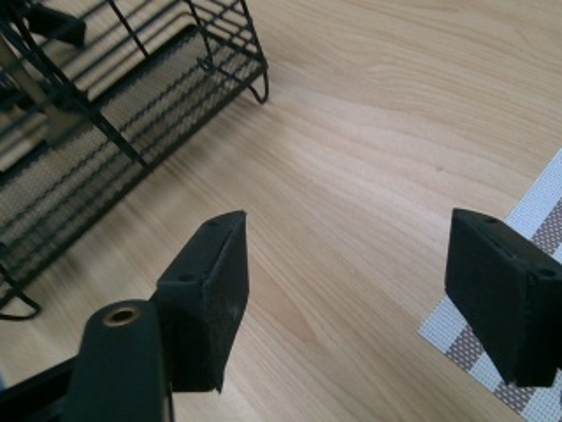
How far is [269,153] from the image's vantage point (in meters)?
0.236

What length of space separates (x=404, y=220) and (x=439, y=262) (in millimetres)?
28

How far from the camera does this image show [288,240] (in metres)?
0.204

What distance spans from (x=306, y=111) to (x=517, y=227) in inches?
5.55

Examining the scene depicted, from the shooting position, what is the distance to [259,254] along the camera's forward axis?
204mm

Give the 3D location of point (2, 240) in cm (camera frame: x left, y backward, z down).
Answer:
(17.7, -25.9, 1.8)

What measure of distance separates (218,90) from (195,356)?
0.231 m

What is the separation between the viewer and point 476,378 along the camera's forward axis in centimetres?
14.9

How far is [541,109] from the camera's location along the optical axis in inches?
7.97

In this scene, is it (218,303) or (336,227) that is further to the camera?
(336,227)

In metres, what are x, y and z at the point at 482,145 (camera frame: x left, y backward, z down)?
(-0.111, -0.201, -0.037)

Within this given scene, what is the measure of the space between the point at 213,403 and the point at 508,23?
28.7 cm

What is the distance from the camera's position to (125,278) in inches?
8.63

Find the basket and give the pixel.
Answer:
(78, 132)

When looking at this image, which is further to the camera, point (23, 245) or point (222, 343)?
point (23, 245)

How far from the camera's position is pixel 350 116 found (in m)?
0.235

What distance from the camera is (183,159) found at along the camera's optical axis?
0.827 ft
